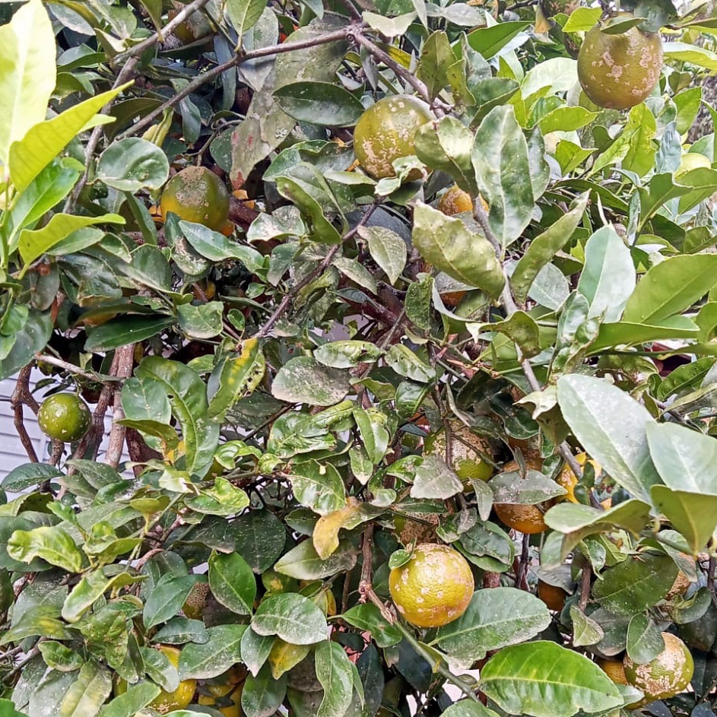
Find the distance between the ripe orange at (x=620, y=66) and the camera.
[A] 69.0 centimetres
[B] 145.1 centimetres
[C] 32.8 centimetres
[A] 69.0 centimetres
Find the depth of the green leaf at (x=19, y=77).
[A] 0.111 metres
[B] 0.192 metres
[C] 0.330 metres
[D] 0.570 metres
[D] 0.570 metres
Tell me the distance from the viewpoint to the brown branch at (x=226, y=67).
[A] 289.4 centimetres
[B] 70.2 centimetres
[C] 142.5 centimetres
[B] 70.2 centimetres
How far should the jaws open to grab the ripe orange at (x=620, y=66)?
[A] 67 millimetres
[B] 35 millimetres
[A] 67 millimetres
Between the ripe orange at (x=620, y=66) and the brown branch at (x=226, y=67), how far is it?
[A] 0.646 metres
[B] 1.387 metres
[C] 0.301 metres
[C] 0.301 metres
